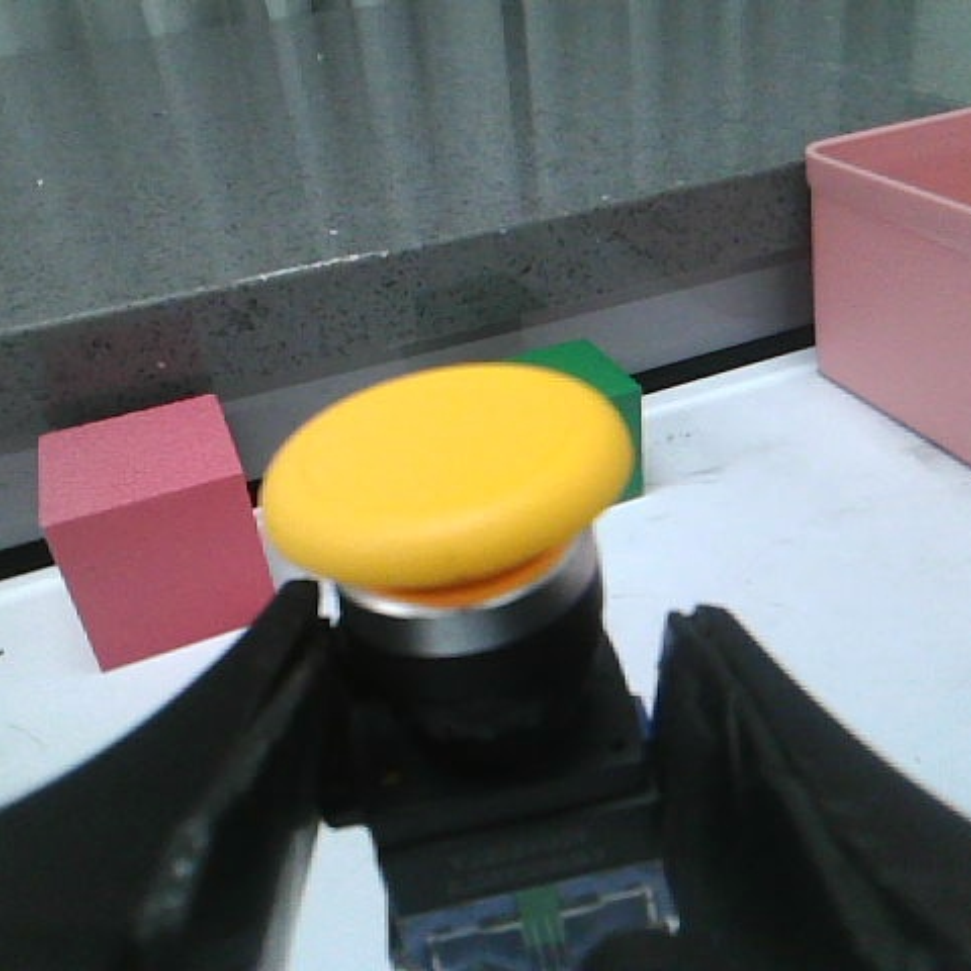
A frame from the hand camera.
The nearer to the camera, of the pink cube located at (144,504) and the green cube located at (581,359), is the pink cube.
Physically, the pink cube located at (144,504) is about 8.1 centimetres in length.
